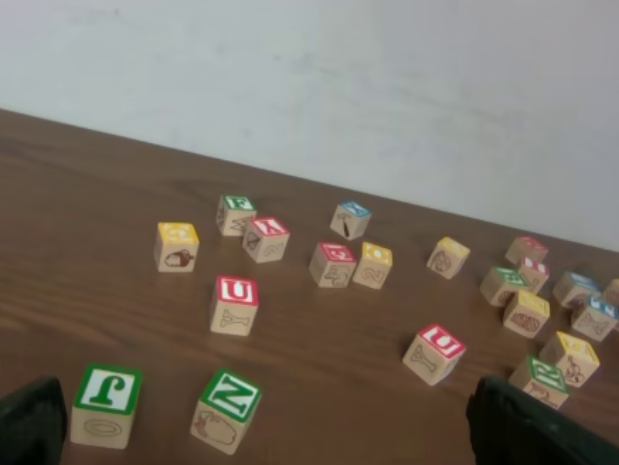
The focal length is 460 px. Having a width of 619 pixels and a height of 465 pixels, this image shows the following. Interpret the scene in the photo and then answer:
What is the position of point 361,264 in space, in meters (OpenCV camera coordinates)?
(0.047, 0.030, 0.439)

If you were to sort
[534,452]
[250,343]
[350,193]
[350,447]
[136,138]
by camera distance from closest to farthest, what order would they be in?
[534,452]
[350,447]
[250,343]
[136,138]
[350,193]

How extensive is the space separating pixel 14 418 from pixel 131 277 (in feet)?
0.98

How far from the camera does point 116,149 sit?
53.9 cm

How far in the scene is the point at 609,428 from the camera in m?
0.38

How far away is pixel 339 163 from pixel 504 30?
24.6cm

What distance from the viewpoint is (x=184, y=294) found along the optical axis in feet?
1.18

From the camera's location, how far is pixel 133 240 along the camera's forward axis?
39.7cm

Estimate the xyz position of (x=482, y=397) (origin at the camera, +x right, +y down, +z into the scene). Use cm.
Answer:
(3.3, 3.2, 9.1)

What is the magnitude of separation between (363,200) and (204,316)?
1.113 feet

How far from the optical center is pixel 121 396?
0.23 m

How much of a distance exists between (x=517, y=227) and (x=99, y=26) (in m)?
0.63

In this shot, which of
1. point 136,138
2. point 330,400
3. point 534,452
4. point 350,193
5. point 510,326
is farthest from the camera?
point 350,193

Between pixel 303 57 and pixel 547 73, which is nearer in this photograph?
pixel 303 57

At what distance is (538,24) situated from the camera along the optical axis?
56.7 cm

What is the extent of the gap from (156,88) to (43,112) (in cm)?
15.0

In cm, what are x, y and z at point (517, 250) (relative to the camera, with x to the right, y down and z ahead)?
(25.3, 2.2, 59.2)

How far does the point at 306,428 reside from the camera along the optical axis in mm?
289

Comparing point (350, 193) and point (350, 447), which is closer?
point (350, 447)

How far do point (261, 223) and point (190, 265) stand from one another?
0.08 m

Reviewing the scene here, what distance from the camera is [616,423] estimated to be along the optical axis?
393mm

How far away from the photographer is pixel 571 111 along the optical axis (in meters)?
0.63

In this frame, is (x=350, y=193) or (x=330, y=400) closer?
(x=330, y=400)
